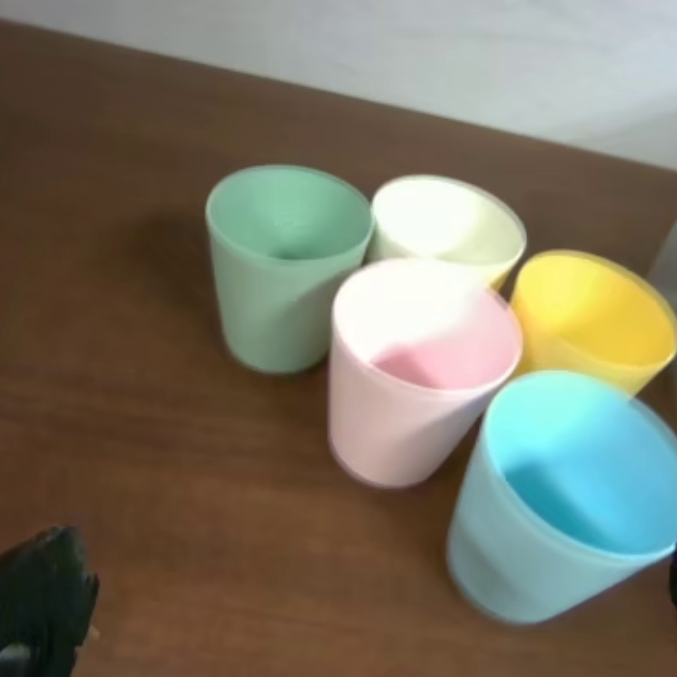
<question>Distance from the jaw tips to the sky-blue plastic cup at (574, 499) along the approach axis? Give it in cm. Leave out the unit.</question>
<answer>13.7</answer>
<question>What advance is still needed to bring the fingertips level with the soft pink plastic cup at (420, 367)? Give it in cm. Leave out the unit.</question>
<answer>19.4</answer>
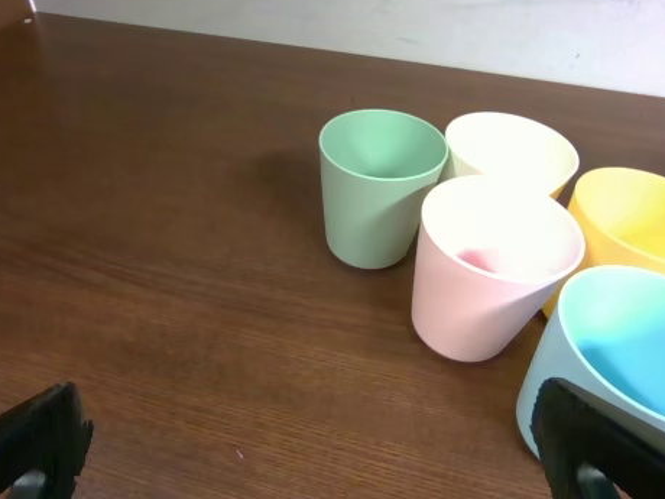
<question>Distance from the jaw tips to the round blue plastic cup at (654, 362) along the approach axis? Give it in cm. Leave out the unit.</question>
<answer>10.1</answer>
